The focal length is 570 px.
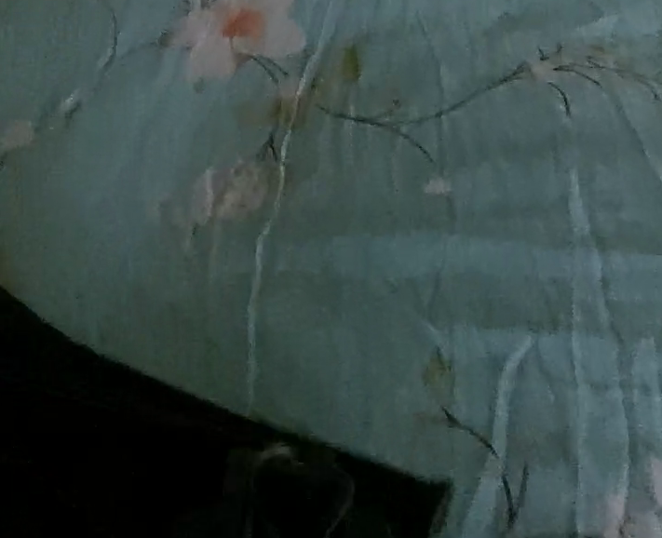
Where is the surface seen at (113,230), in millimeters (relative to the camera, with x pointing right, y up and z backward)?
(-114, 22, -288)

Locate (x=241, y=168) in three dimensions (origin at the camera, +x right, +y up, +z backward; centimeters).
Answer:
(-4.7, 5.4, -30.1)

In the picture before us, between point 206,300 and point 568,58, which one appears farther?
point 568,58

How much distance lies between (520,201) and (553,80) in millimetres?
97

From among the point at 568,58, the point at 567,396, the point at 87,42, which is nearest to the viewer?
the point at 567,396

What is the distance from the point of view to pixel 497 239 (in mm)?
241

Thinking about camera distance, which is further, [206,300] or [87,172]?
[87,172]

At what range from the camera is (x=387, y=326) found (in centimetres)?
22.4

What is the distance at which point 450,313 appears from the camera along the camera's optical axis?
8.76 inches

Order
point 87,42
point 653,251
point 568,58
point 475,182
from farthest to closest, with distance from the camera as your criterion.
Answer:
point 87,42, point 568,58, point 475,182, point 653,251

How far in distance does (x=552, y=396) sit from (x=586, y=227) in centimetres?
8.4

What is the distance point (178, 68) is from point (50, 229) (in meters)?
0.142

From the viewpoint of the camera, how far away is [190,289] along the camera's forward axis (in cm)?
25.6

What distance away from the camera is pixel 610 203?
24.2cm

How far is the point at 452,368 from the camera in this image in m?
0.207

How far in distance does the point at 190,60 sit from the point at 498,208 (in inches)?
9.14

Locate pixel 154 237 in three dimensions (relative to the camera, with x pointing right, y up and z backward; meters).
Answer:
(-0.089, 0.017, -0.281)

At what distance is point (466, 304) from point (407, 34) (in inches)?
7.88

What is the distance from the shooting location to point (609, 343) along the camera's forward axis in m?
0.202

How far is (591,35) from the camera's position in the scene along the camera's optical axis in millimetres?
317

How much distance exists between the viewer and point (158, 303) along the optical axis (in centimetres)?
25.4

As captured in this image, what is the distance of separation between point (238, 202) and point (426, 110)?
0.112 metres
